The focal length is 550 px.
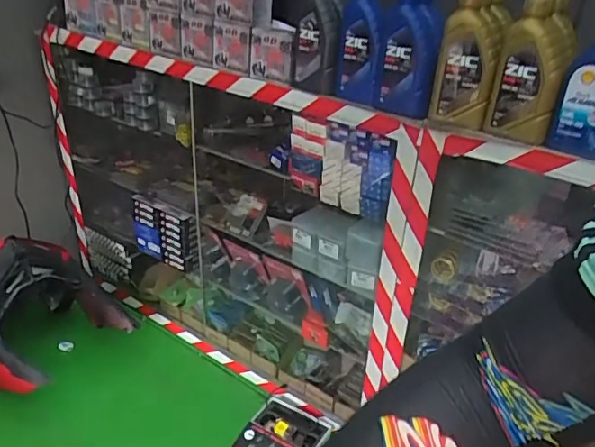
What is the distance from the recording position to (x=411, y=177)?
119.7cm

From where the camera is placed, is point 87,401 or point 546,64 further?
point 87,401

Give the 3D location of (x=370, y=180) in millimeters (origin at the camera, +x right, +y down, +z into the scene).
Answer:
(172, -100, 1290)

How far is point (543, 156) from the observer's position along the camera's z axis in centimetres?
102.5

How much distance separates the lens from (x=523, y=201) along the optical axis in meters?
1.259

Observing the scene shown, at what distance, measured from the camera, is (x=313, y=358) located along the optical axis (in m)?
1.724

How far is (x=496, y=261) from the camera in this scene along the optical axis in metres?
1.277

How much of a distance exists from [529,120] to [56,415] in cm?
167.8

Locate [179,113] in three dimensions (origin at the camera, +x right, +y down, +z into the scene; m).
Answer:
(-0.354, -0.330, 1.673)

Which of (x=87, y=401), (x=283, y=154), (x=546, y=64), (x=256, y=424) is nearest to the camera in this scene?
(x=546, y=64)

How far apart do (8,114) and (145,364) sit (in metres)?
0.986

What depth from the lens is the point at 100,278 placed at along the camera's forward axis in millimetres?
2339

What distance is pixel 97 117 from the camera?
197.4 cm

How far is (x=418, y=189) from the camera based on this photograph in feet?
3.946

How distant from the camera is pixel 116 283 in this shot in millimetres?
2249

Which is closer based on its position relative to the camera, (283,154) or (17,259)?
(283,154)

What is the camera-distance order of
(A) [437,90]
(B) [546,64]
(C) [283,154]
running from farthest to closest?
(C) [283,154], (A) [437,90], (B) [546,64]

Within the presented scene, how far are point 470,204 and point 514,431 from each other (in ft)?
3.067

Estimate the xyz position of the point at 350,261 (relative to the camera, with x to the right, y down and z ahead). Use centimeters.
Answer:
(13.8, 10.0, 141.3)

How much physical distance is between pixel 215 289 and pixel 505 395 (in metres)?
1.608

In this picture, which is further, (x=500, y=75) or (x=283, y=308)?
(x=283, y=308)

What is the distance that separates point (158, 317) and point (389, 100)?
131.1 cm

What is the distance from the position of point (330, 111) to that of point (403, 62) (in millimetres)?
226
